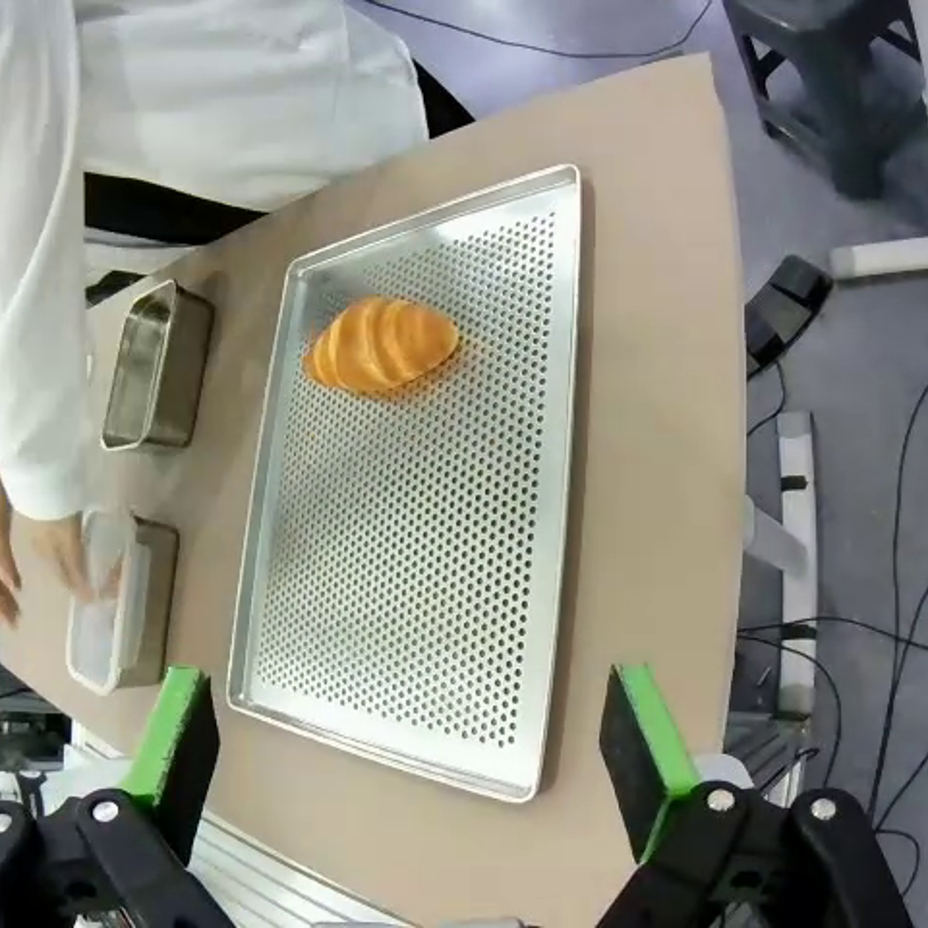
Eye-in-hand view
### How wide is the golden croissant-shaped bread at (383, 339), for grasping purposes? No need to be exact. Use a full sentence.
The real-world width of the golden croissant-shaped bread at (383, 339) is close to 69mm.

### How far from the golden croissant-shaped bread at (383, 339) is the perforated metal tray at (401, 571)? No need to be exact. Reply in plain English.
Straight-line distance, the perforated metal tray at (401, 571) to the golden croissant-shaped bread at (383, 339): 160mm.

